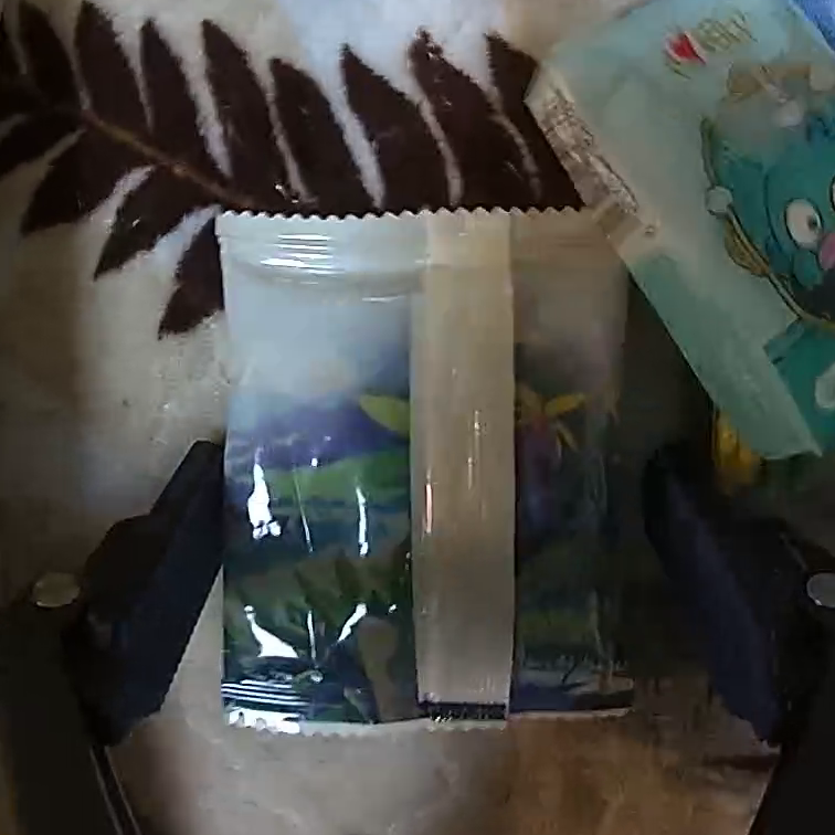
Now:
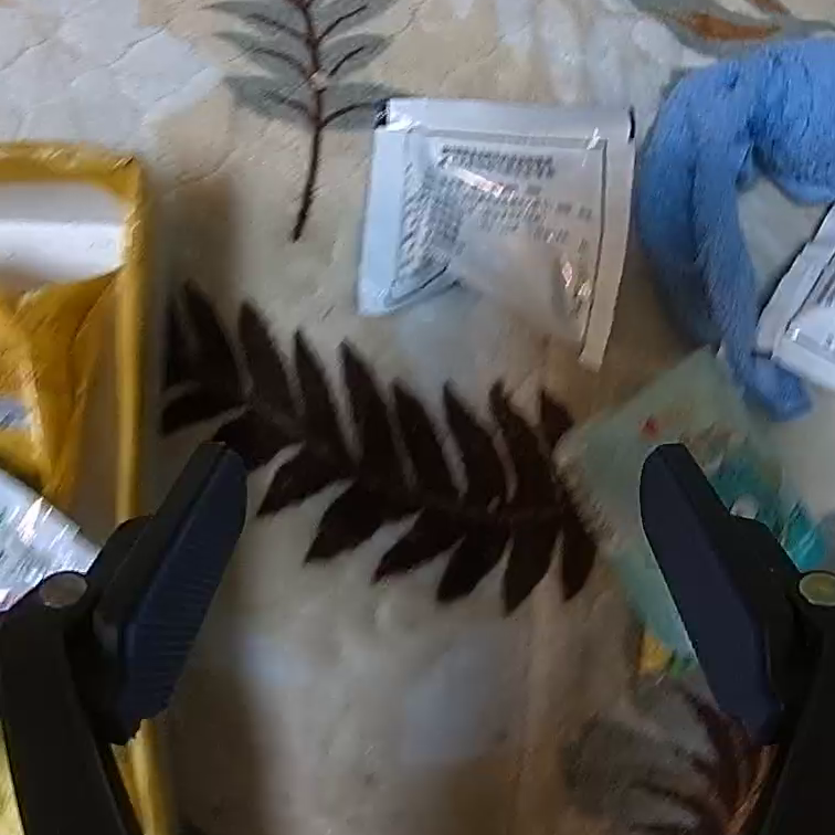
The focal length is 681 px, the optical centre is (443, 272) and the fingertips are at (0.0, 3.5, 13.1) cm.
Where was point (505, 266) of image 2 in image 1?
out of view
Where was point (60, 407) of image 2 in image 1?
out of view
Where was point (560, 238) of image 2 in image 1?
out of view
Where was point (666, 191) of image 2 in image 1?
out of view
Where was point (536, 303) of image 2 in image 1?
out of view
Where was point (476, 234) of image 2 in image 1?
out of view
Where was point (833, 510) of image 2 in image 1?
out of view
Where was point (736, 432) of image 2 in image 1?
[819, 67]
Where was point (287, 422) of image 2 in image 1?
[133, 139]
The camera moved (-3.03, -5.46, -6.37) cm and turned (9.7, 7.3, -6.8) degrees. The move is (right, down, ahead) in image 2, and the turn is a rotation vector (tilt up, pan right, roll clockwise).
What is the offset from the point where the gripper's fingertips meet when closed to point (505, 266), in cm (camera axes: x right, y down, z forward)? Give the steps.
Match in image 1: out of view, so can't triangulate
Depth by eye ≈ 18.2 cm
Right of the camera = (x - centre x) · depth / focal length = (505 - 443) · 18.2 / 681 = 1.7 cm
Down from the camera = (y - centre y) · depth / focal length = (266 - 272) · 18.2 / 681 = -0.2 cm
From the fingertips = (right, down, depth) - fingertips = (1.7, -0.2, 18.2) - (0.0, 3.5, 13.1) = (1.7, -3.7, 5.1) cm
Between the fingers? no
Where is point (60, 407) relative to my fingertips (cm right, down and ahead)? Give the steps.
Match in image 1: out of view, so can't triangulate
Depth by eye ≈ 14.2 cm
Right of the camera ≈ -9.2 cm
Down from the camera ≈ 3.2 cm
From the fingertips = (right, down, depth) - fingertips = (-9.2, 3.2, 14.2) - (0.0, 3.5, 13.1) = (-9.2, -0.3, 1.1) cm
Between the fingers? no
